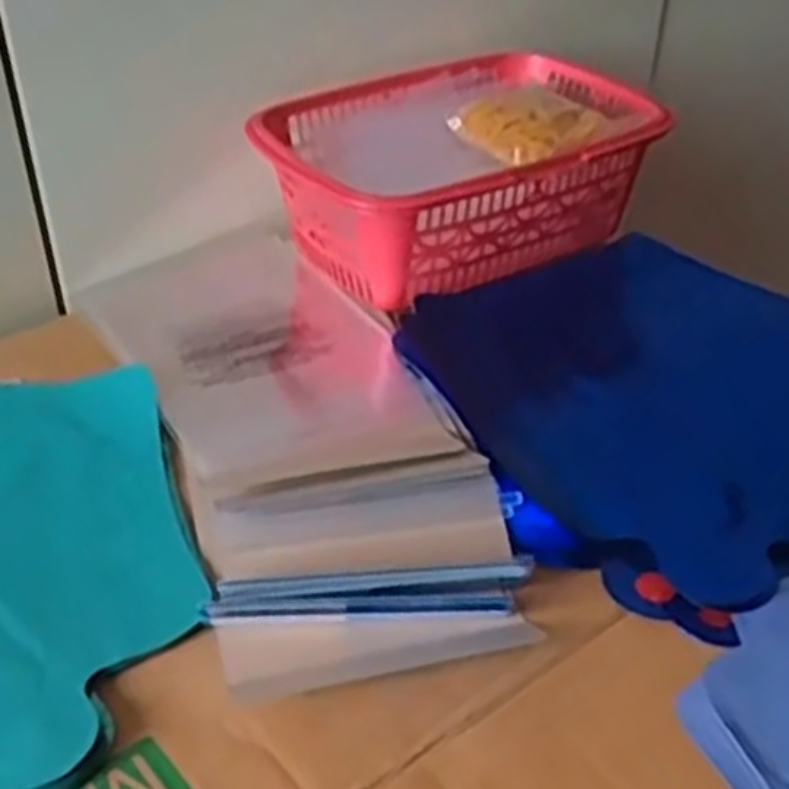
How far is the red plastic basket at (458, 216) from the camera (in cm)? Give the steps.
Opposite edges: (291, 235), (667, 108)
Real span ≈ 22.2 cm
Apparent span = √((667 - 291)² + (235 - 108)²) = 397 px
Focal length ≈ 1120 px
Distance = focal length · real span / apparent span = 1120 · 22.2 / 397 = 62.6 cm
